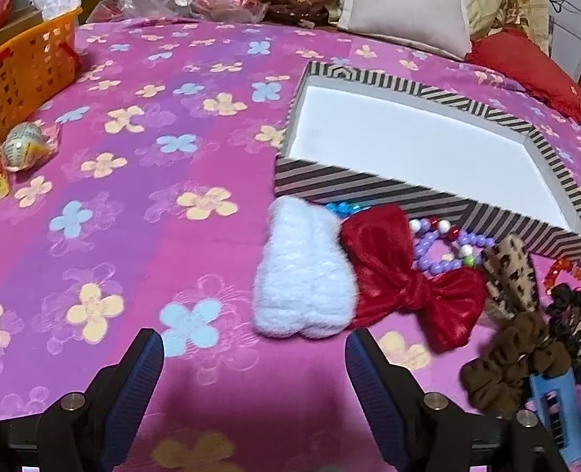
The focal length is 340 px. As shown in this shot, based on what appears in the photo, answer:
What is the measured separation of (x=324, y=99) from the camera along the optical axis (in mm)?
376

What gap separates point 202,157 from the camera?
28.6cm

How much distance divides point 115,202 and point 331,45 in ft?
1.68

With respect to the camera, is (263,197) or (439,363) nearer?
(439,363)

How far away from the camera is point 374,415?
0.09 meters

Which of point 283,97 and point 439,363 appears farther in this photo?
point 283,97

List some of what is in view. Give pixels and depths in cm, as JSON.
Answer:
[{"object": "white scrunchie", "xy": [303, 278], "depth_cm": 16.2}]

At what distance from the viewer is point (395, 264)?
19.7 cm

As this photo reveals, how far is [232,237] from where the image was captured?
0.744 ft

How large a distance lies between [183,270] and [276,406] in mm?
102

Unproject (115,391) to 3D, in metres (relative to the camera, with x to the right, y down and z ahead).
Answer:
(-0.045, 0.041, 0.073)

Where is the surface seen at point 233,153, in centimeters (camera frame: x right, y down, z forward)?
(-5.0, -7.3, 29.2)

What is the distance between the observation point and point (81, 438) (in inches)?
2.23

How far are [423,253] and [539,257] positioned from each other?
0.445 feet

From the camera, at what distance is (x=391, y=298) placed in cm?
18.7

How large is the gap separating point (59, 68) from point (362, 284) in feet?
1.61

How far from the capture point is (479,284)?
0.637 feet

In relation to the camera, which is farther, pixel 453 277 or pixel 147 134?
pixel 147 134
